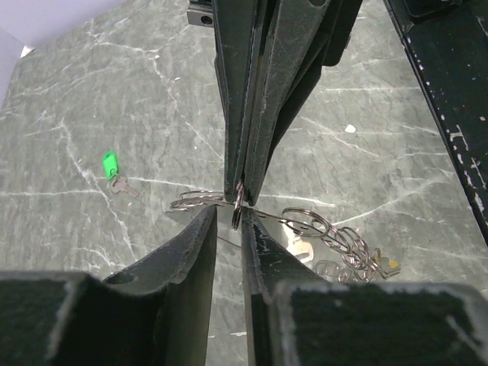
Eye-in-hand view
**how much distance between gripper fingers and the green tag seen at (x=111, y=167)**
37.0 cm

